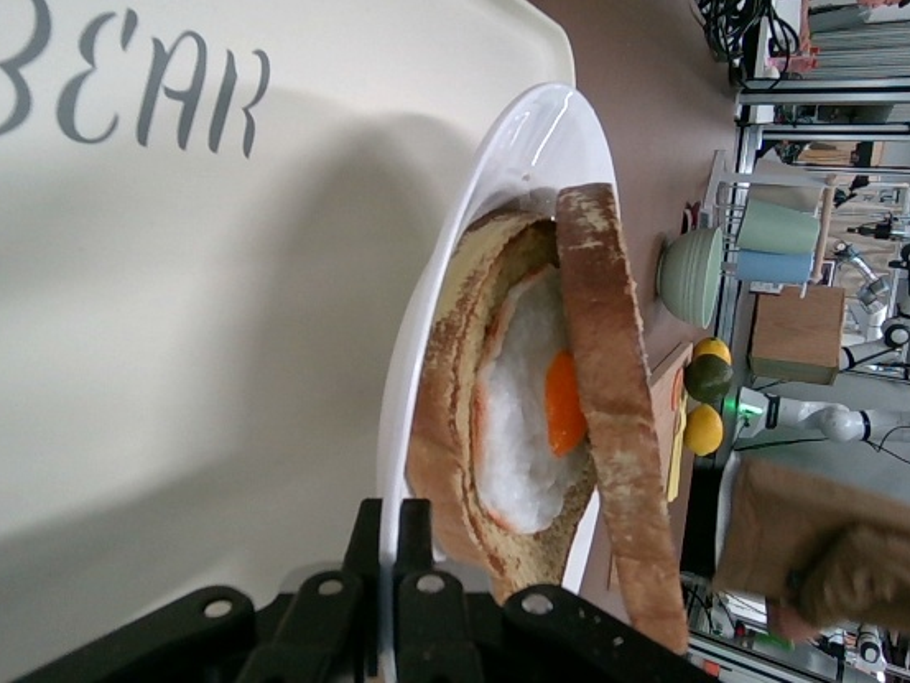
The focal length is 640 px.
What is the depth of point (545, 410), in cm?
19.6
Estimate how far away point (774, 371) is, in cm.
263.7
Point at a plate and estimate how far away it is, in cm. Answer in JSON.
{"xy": [545, 147], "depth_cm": 21.1}
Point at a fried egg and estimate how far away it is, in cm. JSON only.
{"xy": [530, 451], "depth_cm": 19.3}
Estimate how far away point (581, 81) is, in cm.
43.1
